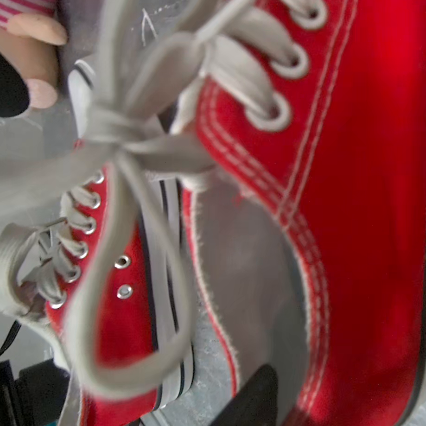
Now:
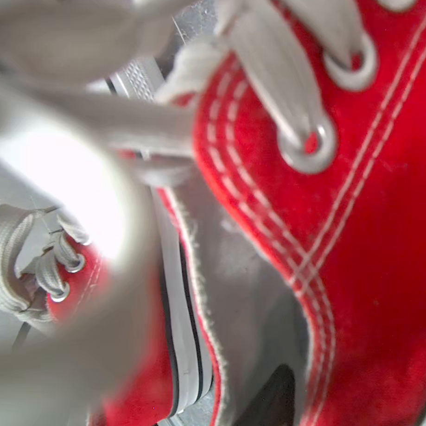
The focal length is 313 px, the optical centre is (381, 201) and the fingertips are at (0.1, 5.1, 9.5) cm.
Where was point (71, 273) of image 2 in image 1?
[68, 282]
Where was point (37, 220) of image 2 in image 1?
[38, 236]
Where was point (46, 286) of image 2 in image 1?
[45, 294]
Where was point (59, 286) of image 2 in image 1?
[57, 293]
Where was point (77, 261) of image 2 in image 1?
[73, 271]
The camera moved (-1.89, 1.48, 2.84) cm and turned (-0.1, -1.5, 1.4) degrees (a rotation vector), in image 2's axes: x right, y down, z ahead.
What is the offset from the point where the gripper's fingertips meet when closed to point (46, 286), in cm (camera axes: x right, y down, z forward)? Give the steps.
In image 1: (45, 294)
Lens distortion: small
Corrected for the turn = (45, 294) rotated by (0.1, 1.5, -1.4) degrees = (65, 299)
Disparity in x = 65 - 46 = 19 px
Pixels from centre = 65 - 381 = -316 px
Depth = (focal length · move right - pixels from centre · move ahead) / disparity = (313 · (-1.89) - (-316) · 2.84) / 19 = (-591.57 - (-897.44)) / 19 = 305.87 / 19 = 16.1 cm
Right of the camera ≈ -17.3 cm
Down from the camera ≈ 4.1 cm
Offset = (right, down, depth) - fingertips = (-17.3, 4.1, 16.1) - (0.1, 5.1, 9.5) = (-17.4, -1.0, 6.6) cm
If I closed now, would that point be between the fingertips? no
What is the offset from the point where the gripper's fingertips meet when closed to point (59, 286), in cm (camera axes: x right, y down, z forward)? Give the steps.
In image 1: (57, 293)
Lens distortion: small
Corrected for the turn = (57, 293) rotated by (0.1, 1.5, -1.4) degrees = (76, 298)
Disparity in x = 76 - 59 = 17 px
Pixels from centre = 76 - 381 = -305 px
Depth = (focal length · move right - pixels from centre · move ahead) / disparity = (313 · (-1.89) - (-305) · 2.84) / 17 = (-591.57 - (-866.2)) / 17 = 274.63 / 17 = 16.2 cm
Right of the camera ≈ -16.7 cm
Down from the camera ≈ 4.1 cm
Offset = (right, down, depth) - fingertips = (-16.7, 4.1, 16.2) - (0.1, 5.1, 9.5) = (-16.8, -1.0, 6.7) cm
If I closed now, would that point be between the fingertips? no
